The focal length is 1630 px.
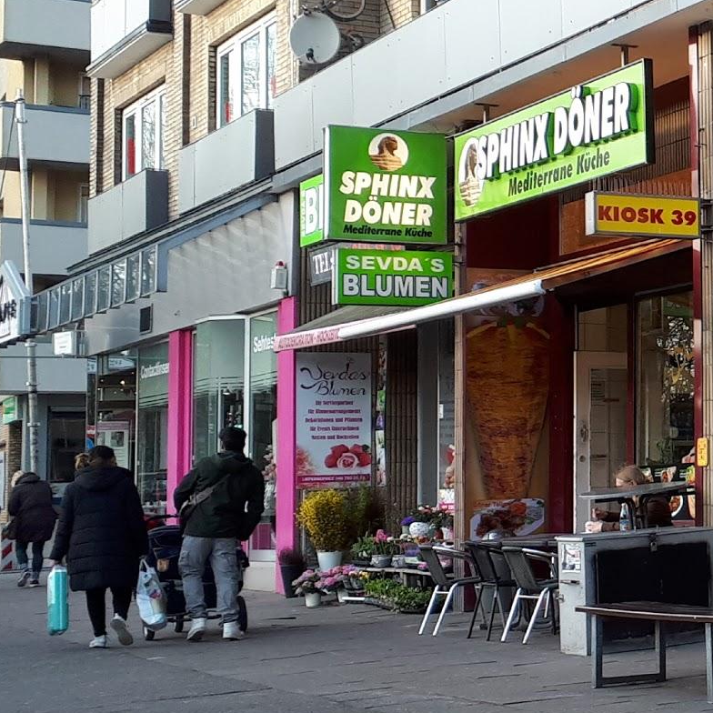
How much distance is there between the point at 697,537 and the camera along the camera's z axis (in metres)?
11.7

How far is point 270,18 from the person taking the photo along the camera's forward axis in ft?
68.0

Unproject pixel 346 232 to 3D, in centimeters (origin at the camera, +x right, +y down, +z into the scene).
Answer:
(-9, -119, 1554)

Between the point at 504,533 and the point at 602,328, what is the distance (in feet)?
7.41

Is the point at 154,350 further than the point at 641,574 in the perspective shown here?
Yes

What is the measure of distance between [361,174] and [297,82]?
4.02 m

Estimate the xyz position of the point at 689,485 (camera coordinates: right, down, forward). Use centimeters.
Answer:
(265, 102, 1288)

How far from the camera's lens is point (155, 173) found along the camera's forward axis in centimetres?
2399

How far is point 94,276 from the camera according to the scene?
23069 millimetres

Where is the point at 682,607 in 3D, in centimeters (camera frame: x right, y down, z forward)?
(188, 145, 937)

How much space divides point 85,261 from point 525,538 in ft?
49.3

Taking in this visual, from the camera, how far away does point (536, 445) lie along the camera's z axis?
16035 millimetres

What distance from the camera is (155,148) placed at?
25.2m

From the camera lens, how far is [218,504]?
13.8 meters

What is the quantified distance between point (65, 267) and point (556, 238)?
2286cm

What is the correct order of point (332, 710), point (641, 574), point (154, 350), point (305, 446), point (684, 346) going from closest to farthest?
point (332, 710) → point (641, 574) → point (684, 346) → point (305, 446) → point (154, 350)

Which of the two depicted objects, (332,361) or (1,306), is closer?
(332,361)

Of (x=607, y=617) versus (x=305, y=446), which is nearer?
(x=607, y=617)

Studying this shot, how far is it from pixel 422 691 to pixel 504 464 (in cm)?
576

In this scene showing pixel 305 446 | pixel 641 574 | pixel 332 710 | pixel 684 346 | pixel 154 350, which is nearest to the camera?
pixel 332 710

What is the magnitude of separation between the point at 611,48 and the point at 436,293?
12.3ft

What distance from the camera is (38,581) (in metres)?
22.7

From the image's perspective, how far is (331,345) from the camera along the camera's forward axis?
18.7 m
